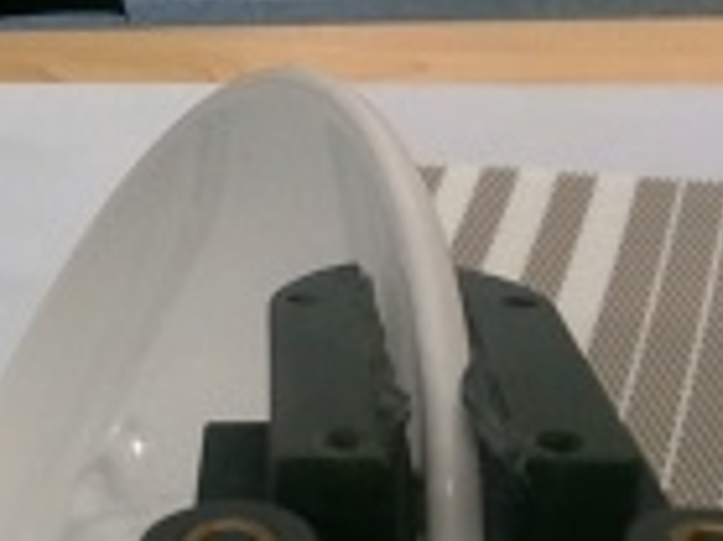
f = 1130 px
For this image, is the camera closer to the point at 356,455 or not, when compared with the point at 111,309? Yes.
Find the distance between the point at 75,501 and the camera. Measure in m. 0.230 metres.
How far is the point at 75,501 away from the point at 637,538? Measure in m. 0.176 metres.
